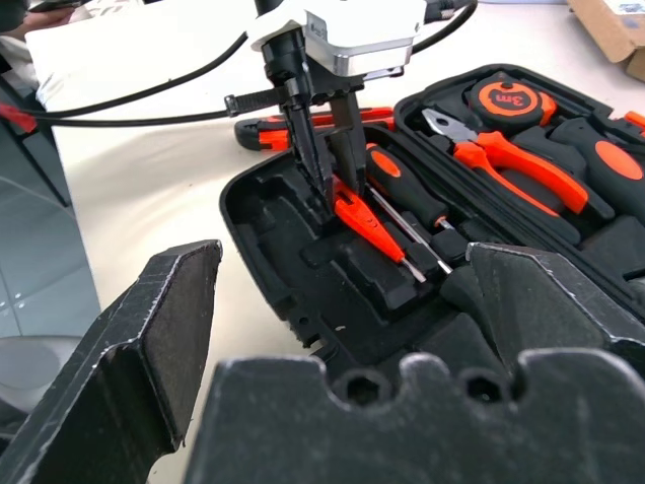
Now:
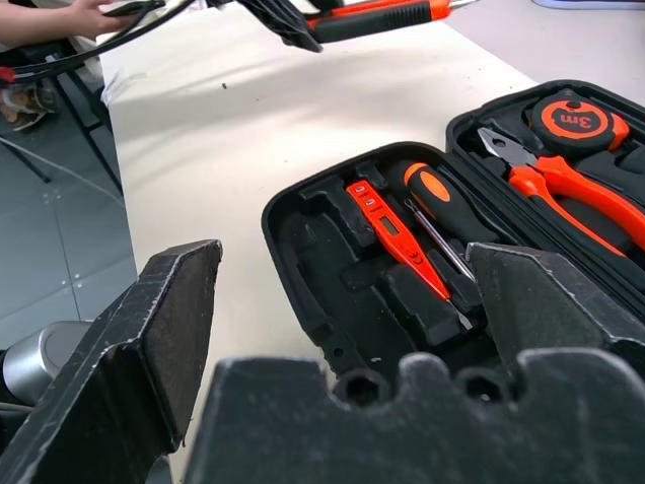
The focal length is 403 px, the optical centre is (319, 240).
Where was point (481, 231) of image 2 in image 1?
[431, 203]
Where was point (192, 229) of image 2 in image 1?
[147, 220]
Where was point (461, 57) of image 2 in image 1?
hidden
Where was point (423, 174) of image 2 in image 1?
[373, 153]
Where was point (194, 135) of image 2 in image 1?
[143, 128]
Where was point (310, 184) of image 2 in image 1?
[266, 167]
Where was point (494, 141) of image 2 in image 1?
[438, 121]
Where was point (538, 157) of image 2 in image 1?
[478, 133]
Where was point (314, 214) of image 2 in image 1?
[272, 198]
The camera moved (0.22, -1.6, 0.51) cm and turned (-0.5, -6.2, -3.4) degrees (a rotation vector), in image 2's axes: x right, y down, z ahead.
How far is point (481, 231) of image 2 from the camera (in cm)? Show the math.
Same point in image 1: (431, 203)
Lens distortion: small
Without the rotation = (431, 203) rotated by (0.5, 6.2, 3.4) degrees = (482, 206)
Shift in y = 206 - 231 = -25 px
Pixels from centre = 206 - 240 = -34 px
Depth = (focal length × move down - pixels from centre × move ahead) / shift = (403 × (-1.6) - (-34) × 0.51) / (-25) = (-644.8 - (-17.34)) / (-25) = -627.46 / (-25) = 25.1 cm
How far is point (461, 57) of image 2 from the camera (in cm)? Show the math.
Same point in image 1: hidden, so can't triangulate
Estimated depth ≈ 36.4 cm
